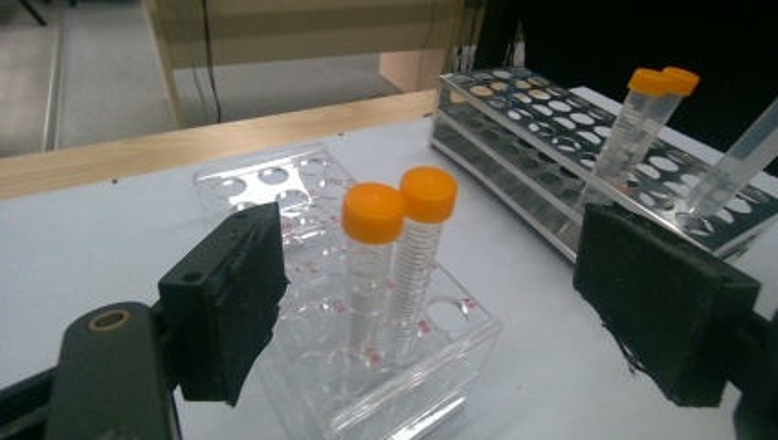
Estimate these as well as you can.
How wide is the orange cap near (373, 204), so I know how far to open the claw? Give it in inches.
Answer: Around 0.8 in
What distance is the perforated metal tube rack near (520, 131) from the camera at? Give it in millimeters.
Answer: Around 293 mm
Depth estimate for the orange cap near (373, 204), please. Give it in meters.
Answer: Around 0.130 m
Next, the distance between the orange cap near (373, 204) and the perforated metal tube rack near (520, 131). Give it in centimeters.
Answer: Around 20.2 cm
